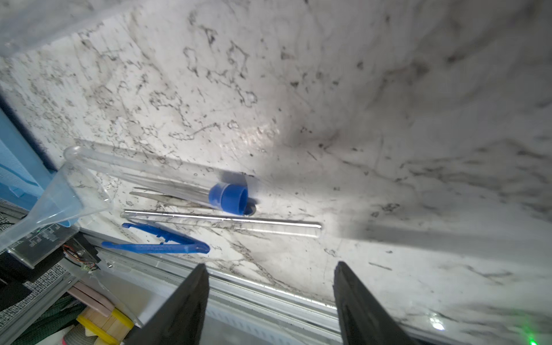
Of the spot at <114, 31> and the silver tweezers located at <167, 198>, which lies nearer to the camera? the spot at <114, 31>
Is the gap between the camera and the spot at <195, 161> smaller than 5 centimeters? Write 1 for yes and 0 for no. 0
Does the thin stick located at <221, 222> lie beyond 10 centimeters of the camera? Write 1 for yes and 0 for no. 1
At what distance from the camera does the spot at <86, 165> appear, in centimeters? 17.4 centimeters
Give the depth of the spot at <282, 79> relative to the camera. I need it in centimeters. 7.5 centimeters
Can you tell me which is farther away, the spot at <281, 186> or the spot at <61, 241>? the spot at <61, 241>
